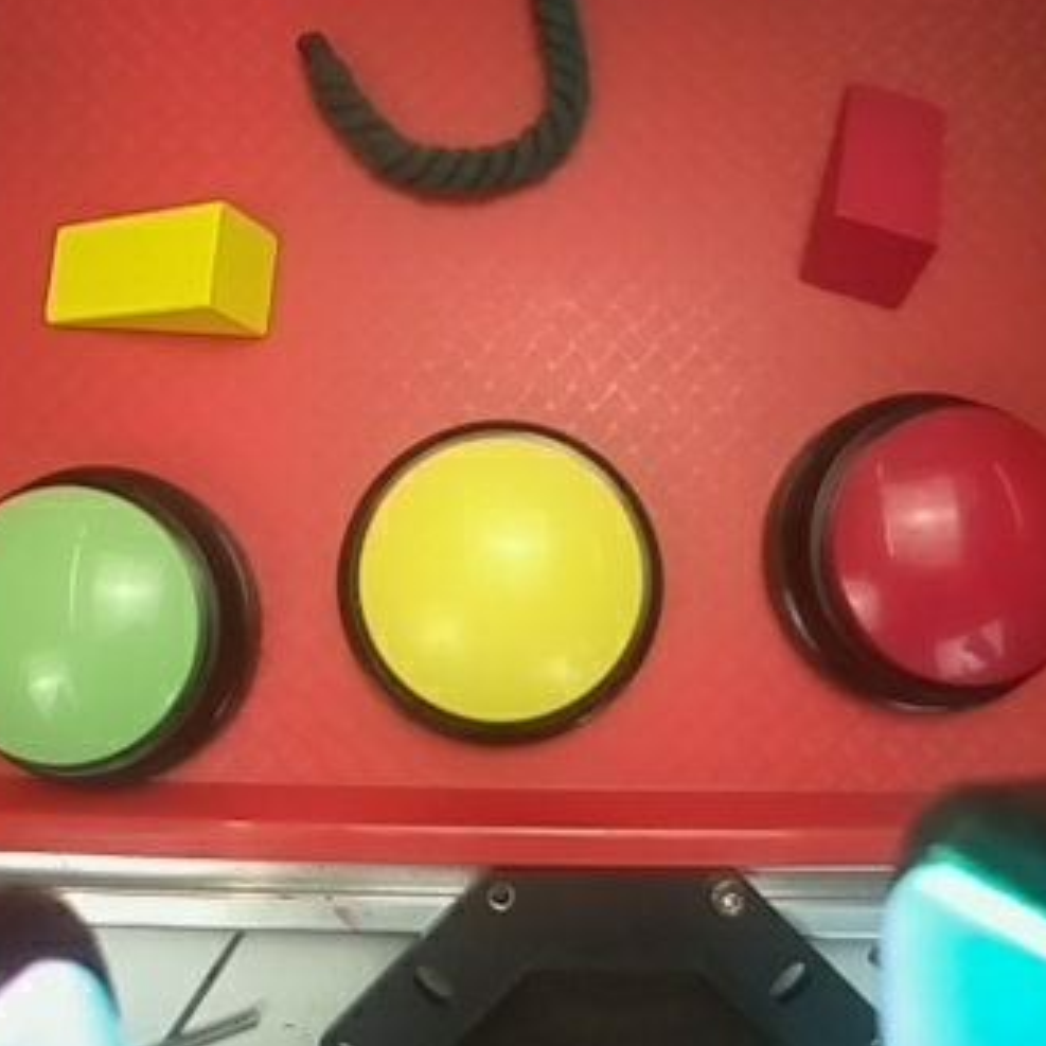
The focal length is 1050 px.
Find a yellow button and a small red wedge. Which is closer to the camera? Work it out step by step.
Yellow button: pixel (500, 580), depth ≈ 26.0 cm
Small red wedge: pixel (872, 192), depth ≈ 28.7 cm
Depths: 26.0 < 28.7
Closer to the camera: yellow button
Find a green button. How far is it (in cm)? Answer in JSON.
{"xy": [71, 634], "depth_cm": 25.6}
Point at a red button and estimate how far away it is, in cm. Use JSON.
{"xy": [958, 545], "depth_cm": 26.7}
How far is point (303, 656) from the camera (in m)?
0.293
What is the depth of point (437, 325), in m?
0.301
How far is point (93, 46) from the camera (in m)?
0.308
